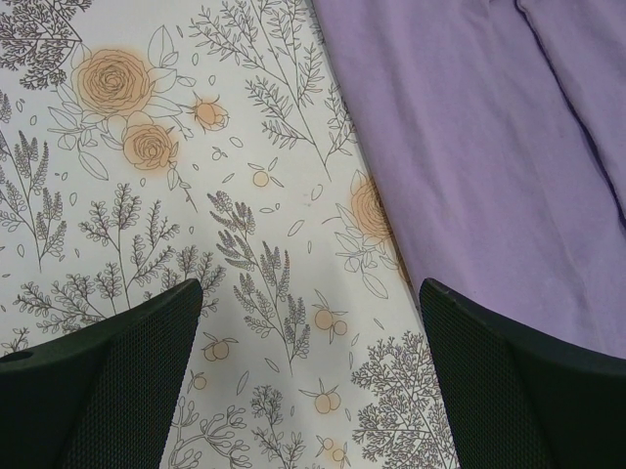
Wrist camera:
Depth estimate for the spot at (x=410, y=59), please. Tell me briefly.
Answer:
Close to 9.1in.
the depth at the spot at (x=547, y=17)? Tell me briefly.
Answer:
About 10.1in from the camera.
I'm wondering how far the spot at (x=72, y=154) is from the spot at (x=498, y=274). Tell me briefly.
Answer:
Best guess: 10.0in.
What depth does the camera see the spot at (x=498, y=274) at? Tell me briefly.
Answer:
9.3in, roughly.
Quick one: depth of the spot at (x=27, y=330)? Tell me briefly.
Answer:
It's 7.7in away.
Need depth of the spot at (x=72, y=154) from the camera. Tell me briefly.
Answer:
The spot at (x=72, y=154) sits about 8.1in away.
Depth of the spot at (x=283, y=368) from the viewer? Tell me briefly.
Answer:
Approximately 8.5in.
